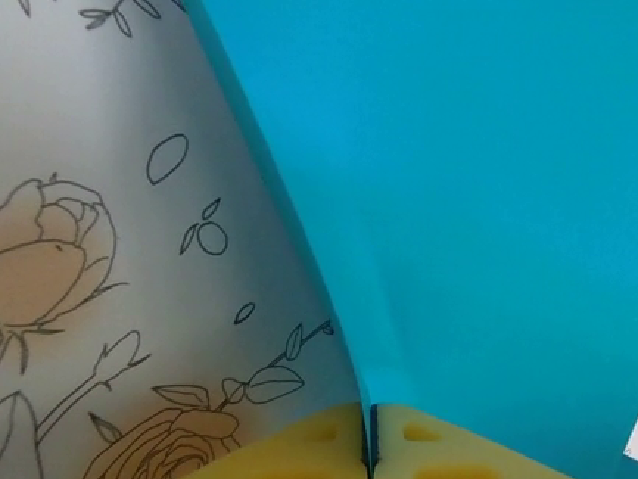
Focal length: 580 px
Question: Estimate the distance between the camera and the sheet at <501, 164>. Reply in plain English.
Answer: The camera sees the sheet at <501, 164> at a depth of 3.9 inches.

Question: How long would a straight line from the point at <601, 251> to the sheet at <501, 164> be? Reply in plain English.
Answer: Measured in 3D, the distance from the point at <601, 251> to the sheet at <501, 164> is 1.1 inches.

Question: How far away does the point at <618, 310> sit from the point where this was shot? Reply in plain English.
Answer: The range from the camera to the point at <618, 310> is 4.4 inches.

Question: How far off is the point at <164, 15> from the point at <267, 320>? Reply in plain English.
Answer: Taking depth into account, the point at <267, 320> and the point at <164, 15> are 1.9 inches apart.

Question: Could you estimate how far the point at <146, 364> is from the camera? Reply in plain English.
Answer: Judging by eye, the point at <146, 364> is 3.3 inches from the camera.

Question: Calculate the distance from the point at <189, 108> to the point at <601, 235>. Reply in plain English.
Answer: The Euclidean distance from the point at <189, 108> to the point at <601, 235> measures 3.1 inches.

